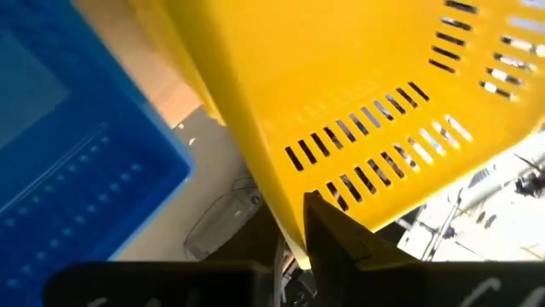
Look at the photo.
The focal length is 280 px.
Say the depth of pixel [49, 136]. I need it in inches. approximately 5.3 inches
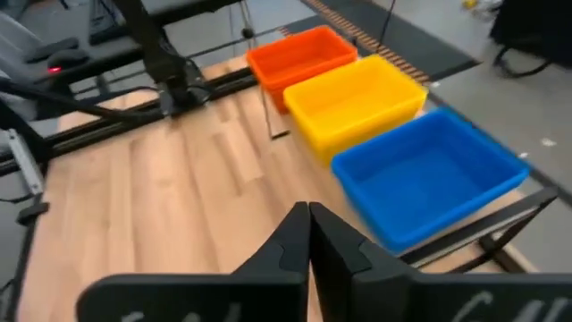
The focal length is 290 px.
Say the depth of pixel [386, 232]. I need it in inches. approximately 10.2 inches
